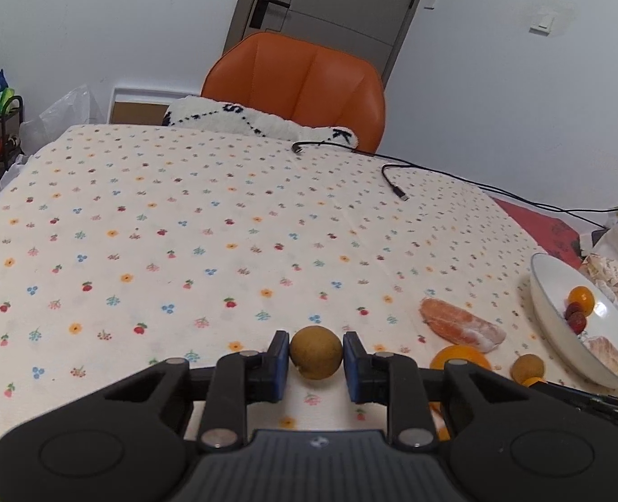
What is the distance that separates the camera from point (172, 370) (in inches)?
3.51

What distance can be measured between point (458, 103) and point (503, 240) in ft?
3.420

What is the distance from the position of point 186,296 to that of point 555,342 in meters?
0.313

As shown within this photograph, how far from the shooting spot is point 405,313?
0.235 meters

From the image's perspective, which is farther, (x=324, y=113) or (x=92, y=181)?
(x=324, y=113)

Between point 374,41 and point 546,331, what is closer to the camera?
point 546,331

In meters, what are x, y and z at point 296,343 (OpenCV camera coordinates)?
(-0.006, 0.042, 0.149)

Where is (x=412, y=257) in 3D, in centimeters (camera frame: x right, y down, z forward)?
(9.5, 0.6, 30.0)

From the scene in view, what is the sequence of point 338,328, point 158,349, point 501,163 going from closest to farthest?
point 158,349
point 338,328
point 501,163

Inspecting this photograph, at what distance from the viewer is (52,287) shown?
0.155 m

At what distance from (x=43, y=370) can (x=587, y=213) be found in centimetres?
113.0

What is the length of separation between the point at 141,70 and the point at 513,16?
160.7 centimetres

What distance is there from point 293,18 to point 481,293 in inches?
61.07

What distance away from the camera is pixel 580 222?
0.745 meters

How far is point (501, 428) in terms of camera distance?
0.178ft

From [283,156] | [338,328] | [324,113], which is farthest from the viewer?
[324,113]

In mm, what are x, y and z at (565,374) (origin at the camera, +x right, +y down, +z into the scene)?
(237, 113, 228)

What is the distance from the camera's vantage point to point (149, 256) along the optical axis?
8.05 inches

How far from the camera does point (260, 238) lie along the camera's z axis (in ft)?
0.844

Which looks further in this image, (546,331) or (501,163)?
(501,163)

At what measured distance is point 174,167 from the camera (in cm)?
31.2

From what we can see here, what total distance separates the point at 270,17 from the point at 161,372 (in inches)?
64.59

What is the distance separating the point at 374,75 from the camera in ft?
2.626
